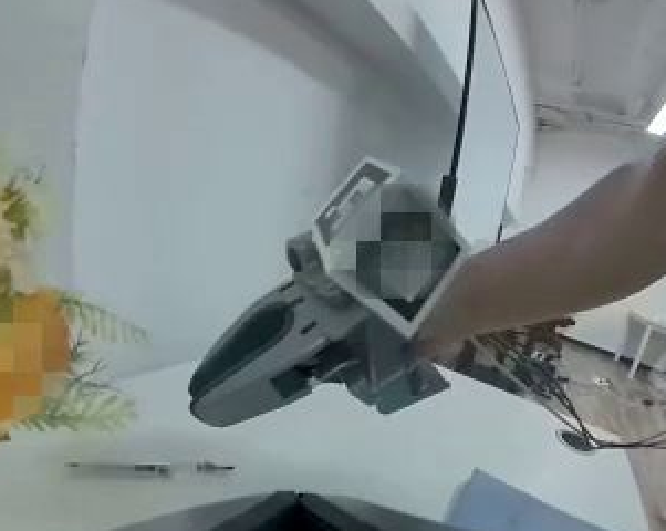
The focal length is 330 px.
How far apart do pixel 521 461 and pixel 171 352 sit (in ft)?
2.02

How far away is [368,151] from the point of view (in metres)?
1.05

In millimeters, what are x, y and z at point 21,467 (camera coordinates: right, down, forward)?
(-254, 155, 169)

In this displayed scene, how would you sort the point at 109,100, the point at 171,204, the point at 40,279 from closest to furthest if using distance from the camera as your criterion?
the point at 40,279 → the point at 109,100 → the point at 171,204

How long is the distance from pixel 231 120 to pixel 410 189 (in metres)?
0.56

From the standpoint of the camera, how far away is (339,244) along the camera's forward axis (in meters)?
0.16

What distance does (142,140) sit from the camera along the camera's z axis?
479 millimetres

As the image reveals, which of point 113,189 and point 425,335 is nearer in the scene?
point 425,335

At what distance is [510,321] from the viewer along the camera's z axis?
225mm

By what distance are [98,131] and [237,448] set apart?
47.6 centimetres

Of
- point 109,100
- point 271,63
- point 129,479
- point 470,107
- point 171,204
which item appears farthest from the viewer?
point 470,107

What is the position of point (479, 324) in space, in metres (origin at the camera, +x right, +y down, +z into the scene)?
(0.103, 0.038, 0.224)

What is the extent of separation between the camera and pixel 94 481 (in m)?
0.18

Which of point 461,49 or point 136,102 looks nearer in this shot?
point 136,102

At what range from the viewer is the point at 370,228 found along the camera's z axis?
0.16 meters

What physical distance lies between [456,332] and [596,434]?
0.43 meters

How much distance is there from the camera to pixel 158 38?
1.501ft

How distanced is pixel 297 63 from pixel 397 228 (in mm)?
719

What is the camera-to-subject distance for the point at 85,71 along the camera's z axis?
379mm

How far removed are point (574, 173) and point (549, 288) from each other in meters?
5.18

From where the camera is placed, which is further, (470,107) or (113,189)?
(470,107)

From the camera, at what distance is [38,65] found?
217mm

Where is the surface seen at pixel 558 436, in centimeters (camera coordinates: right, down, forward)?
(33.2, 22.8, 39.5)
